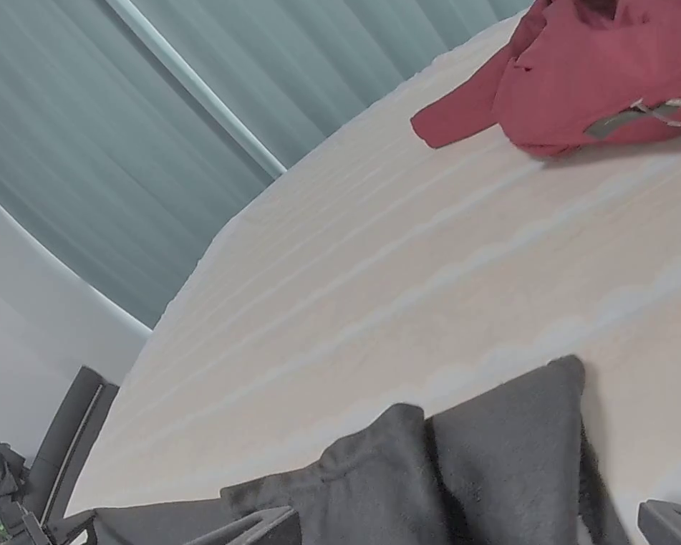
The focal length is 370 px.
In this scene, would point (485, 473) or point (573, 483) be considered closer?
point (573, 483)

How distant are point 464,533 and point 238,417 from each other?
25.2cm

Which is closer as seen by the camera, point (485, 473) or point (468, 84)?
point (485, 473)

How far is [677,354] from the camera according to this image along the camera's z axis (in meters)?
0.09

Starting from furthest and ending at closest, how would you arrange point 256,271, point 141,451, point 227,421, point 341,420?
point 256,271 > point 141,451 > point 227,421 > point 341,420

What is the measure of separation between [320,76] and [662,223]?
4.997ft

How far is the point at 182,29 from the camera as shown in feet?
4.80

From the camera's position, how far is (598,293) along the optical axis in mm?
134

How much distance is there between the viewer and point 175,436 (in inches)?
16.25

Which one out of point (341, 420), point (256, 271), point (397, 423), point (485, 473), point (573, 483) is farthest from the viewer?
point (256, 271)

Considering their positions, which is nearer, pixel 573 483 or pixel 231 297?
pixel 573 483

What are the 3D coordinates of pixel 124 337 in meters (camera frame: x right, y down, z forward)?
(-1.438, 0.376, 2.376)

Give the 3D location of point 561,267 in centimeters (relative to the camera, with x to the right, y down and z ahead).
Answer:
(10.6, -0.5, 16.0)

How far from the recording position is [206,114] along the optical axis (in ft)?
5.45

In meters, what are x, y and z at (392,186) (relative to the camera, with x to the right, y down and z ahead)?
(0.055, -0.097, 0.417)

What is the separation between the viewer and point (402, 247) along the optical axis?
0.969 feet

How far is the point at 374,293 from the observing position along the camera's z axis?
0.28 m

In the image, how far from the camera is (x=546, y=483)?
0.289ft

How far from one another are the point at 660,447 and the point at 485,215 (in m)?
0.19

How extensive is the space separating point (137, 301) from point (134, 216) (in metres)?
0.69

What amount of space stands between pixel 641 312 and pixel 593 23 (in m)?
0.26

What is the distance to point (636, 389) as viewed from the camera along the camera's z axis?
0.10 meters

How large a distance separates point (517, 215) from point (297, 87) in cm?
149.0
